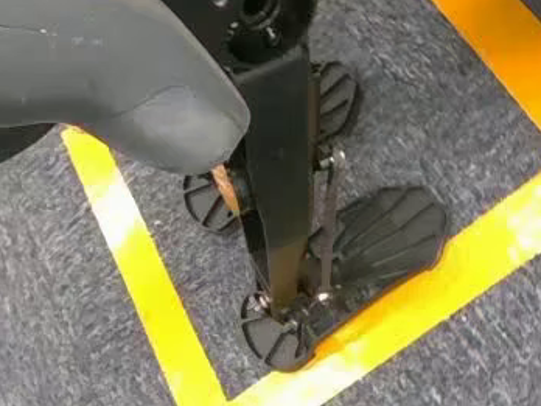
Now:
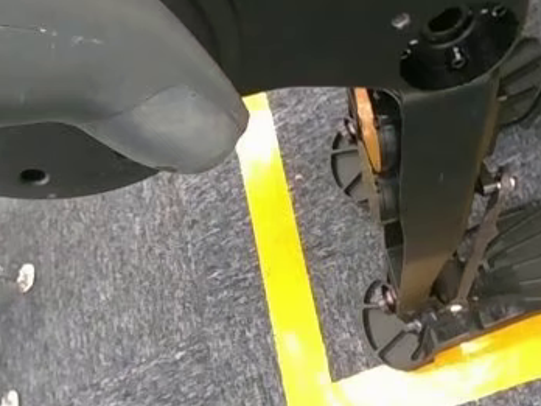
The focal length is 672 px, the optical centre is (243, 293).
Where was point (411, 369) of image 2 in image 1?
[297, 367]
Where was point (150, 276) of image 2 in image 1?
[28, 349]
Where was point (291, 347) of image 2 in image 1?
[181, 381]
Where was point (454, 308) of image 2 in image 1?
[322, 297]
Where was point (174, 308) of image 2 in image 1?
[60, 374]
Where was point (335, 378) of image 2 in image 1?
[229, 397]
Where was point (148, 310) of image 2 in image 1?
[33, 383]
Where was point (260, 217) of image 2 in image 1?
[128, 267]
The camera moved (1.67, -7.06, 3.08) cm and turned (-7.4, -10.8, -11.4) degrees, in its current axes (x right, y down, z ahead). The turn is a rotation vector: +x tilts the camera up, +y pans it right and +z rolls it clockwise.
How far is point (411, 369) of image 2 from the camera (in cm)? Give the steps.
Same point in image 1: (297, 367)
Lens distortion: small
Without the rotation = (297, 367) rotated by (7.4, 10.8, 11.4) degrees = (419, 303)
Disparity in y = 303 − 369 = -66 px
Pixels from centre = 303 − 293 = 10 px
Depth = (focal length × move down − pixels from centre × move ahead) / disparity = (672 × (-7.06) − 10 × 3.08) / (-66) = (-4744.32 − 30.8) / (-66) = -4775.12 / (-66) = 72.4 cm
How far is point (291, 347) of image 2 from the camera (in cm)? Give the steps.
Same point in image 1: (181, 381)
Lens distortion: small
Without the rotation = (181, 381) rotated by (7.4, 10.8, 11.4) degrees = (300, 293)
Disparity in y = 293 − 347 = -54 px
Pixels from centre = 293 − 293 = 0 px
Depth = (focal length × move down − pixels from centre × move ahead) / disparity = (672 × (-7.06) − 0 × 3.08) / (-54) = (-4744.32 − 0) / (-54) = -4744.32 / (-54) = 87.9 cm
